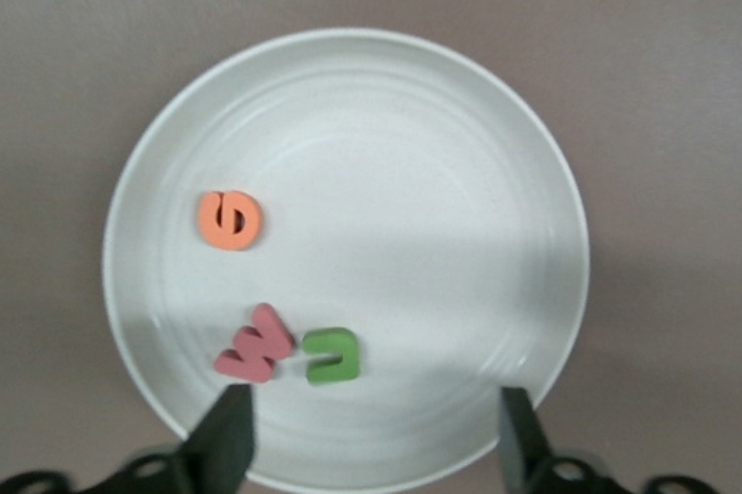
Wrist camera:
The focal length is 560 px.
The side of the gripper that the round cream-beige plate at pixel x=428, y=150 is on is the right.
From the wrist cam's viewpoint, getting the tool on the round cream-beige plate means going up.
The axial distance from the jaws to the round cream-beige plate is 0.088 m.
